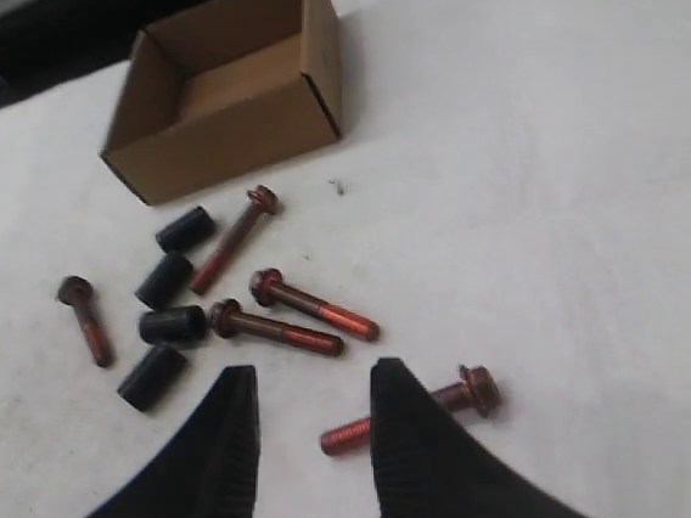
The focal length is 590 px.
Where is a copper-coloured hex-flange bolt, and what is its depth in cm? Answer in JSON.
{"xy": [262, 197], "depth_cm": 34.8}
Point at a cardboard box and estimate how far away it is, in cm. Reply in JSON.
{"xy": [235, 54], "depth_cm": 48.3}
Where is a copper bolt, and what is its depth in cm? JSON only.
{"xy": [76, 292], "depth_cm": 37.4}
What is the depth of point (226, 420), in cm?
9.6
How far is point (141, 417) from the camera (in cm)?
30.3
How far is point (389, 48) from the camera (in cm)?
40.6
